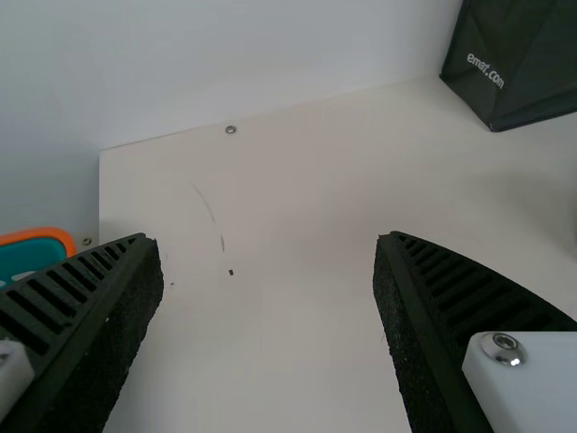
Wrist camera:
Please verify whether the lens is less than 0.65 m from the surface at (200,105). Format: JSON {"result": true}
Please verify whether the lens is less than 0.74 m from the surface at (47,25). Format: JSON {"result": true}
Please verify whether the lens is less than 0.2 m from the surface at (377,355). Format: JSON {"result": false}
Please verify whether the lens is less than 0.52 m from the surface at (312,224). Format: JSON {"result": true}
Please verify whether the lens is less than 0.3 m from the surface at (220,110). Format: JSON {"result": false}
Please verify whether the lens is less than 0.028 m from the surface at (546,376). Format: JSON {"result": false}
